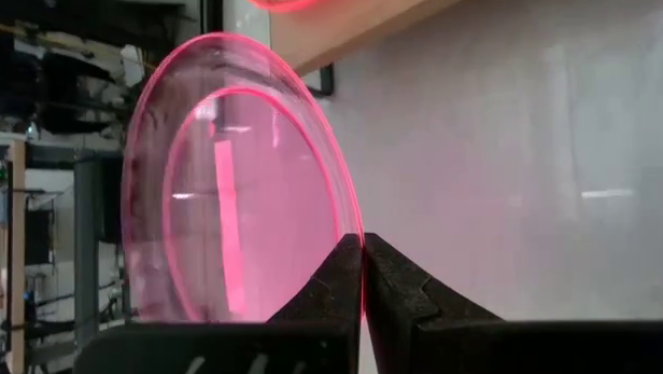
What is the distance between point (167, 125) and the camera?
0.173 m

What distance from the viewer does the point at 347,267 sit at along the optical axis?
7.8 cm

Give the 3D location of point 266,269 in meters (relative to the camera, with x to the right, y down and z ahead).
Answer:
(-0.027, 0.034, 0.145)

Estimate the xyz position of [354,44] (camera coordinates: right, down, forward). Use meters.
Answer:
(0.012, -0.073, 0.180)

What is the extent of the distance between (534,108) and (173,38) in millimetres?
2952

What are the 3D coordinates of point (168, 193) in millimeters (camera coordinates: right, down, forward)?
(-84, 3, 181)

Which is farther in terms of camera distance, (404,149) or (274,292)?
(404,149)

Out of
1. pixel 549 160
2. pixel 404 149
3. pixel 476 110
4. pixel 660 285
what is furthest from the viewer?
pixel 404 149

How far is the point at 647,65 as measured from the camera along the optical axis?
0.426 ft

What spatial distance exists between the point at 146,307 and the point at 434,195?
16.5 centimetres

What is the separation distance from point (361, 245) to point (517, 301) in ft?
0.359

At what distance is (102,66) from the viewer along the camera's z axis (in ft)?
8.463

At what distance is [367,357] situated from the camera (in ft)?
0.720

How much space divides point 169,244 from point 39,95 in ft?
9.310

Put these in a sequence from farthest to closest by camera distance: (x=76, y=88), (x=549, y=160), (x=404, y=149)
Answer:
(x=76, y=88), (x=404, y=149), (x=549, y=160)

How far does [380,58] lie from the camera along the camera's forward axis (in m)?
0.217

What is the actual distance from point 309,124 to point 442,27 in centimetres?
11.3

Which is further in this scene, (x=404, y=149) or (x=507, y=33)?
(x=404, y=149)

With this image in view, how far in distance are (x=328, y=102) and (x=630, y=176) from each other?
0.568ft

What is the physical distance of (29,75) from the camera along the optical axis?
223.4 centimetres

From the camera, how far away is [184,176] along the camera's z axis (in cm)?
17.3

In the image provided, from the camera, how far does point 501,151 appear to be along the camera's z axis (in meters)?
0.166

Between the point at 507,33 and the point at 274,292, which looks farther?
the point at 507,33
